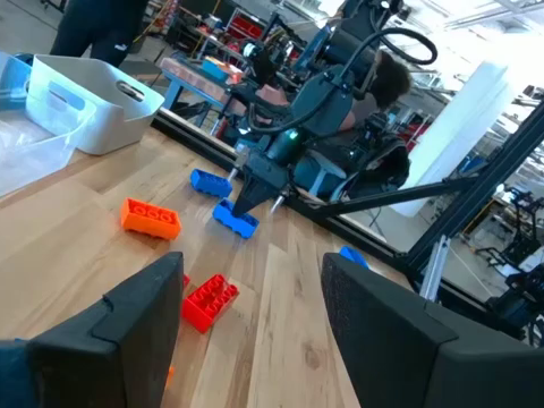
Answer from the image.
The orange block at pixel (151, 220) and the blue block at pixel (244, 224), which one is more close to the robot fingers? The orange block
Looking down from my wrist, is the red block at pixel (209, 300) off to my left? Yes
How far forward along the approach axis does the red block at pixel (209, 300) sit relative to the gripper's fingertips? 19.7 centimetres
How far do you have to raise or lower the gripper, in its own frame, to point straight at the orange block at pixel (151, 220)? 9.5 centimetres down
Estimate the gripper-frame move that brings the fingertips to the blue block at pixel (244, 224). 1.5 centimetres right, 14.9 centimetres down, 39.3 centimetres forward
